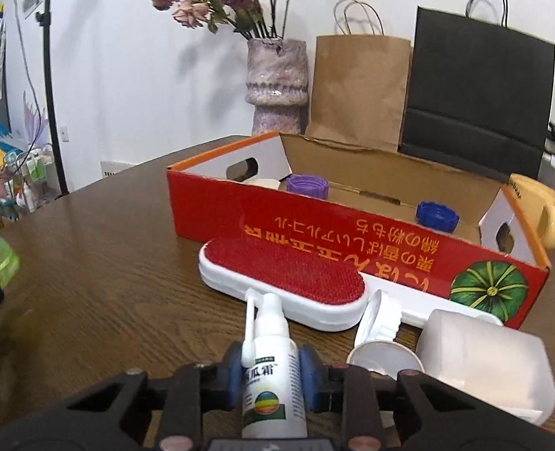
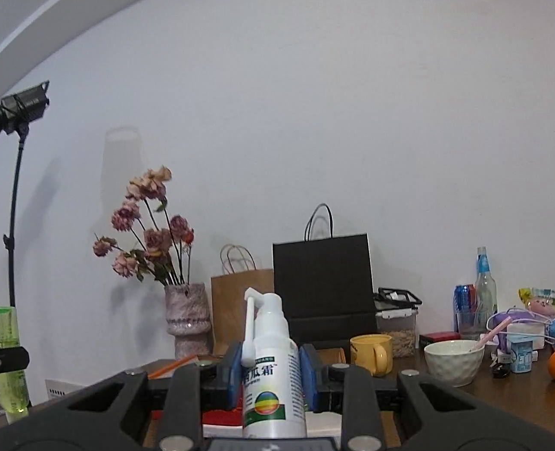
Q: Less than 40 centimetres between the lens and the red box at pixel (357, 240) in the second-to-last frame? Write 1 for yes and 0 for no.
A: 1
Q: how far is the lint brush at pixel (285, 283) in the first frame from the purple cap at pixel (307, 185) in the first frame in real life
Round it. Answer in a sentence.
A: The distance of the purple cap at pixel (307, 185) in the first frame from the lint brush at pixel (285, 283) in the first frame is about 21 centimetres.
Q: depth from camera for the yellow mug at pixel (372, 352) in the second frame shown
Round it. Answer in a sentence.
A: Measured from the camera, the yellow mug at pixel (372, 352) in the second frame shown is 60 centimetres away.
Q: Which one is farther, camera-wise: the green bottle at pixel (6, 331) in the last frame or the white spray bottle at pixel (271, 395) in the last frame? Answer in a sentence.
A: Comparing how far the green bottle at pixel (6, 331) in the last frame and the white spray bottle at pixel (271, 395) in the last frame are from the camera, the farther is the green bottle.
